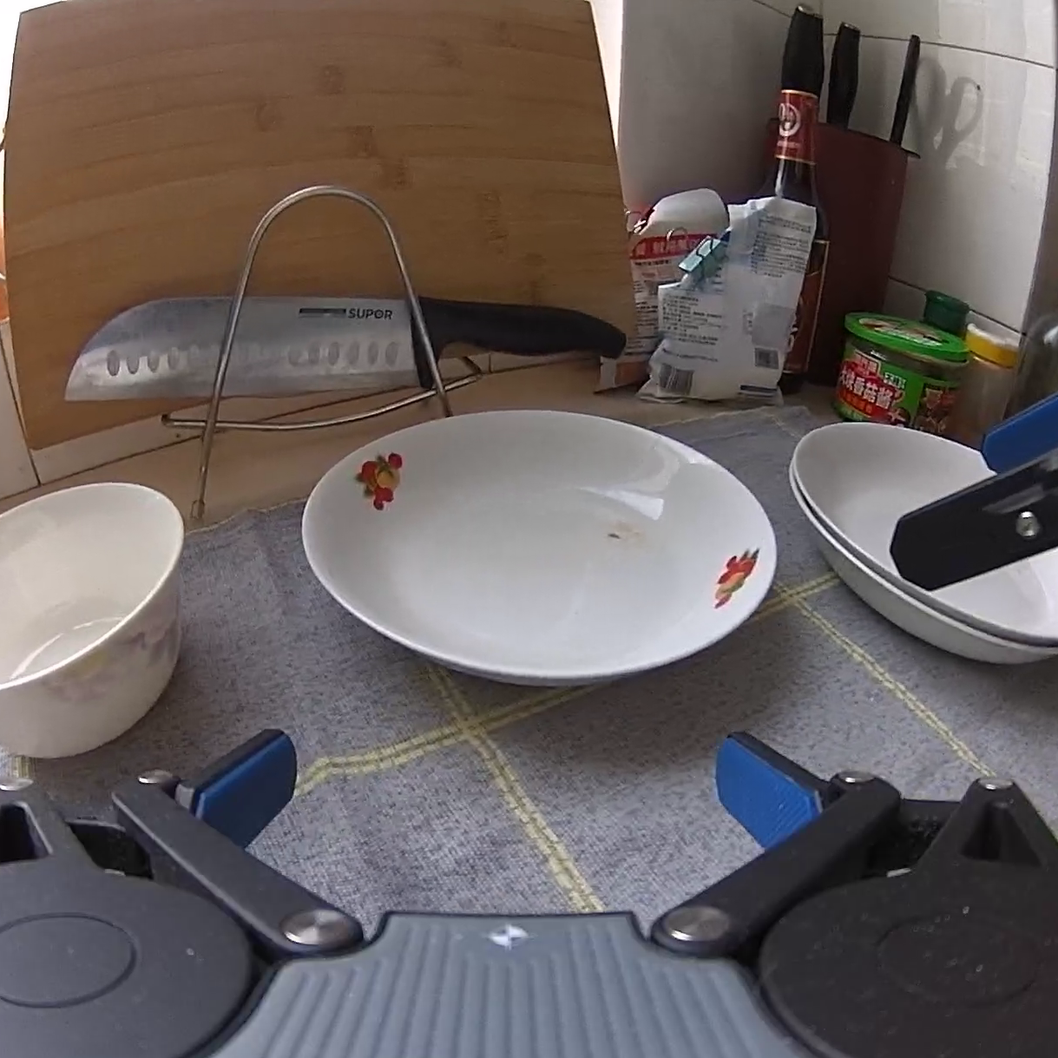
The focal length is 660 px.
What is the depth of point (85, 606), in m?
0.213
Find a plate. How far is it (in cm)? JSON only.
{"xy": [512, 546], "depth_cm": 27.3}
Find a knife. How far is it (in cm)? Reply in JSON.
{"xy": [155, 350], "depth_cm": 25.6}
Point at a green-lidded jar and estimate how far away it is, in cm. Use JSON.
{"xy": [897, 374], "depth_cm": 38.5}
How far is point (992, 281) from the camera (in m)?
0.397
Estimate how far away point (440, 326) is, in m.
0.311
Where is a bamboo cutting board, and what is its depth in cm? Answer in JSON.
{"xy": [160, 123], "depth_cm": 22.6}
